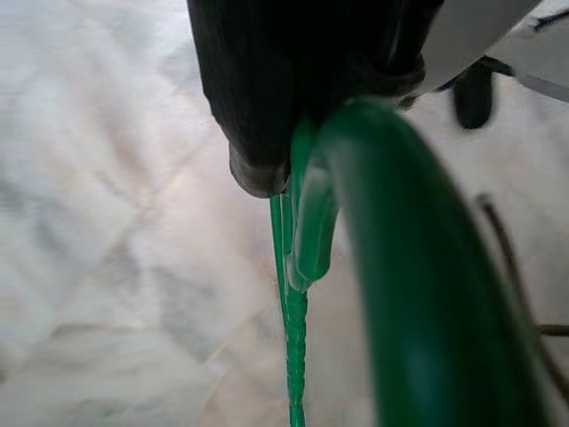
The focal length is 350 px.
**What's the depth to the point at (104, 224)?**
The camera is 61.3 centimetres from the point at (104, 224).

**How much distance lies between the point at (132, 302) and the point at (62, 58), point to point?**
Roughly 42.1 centimetres.

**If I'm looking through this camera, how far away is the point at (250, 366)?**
About 66.0 centimetres.

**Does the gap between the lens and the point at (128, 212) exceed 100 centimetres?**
no

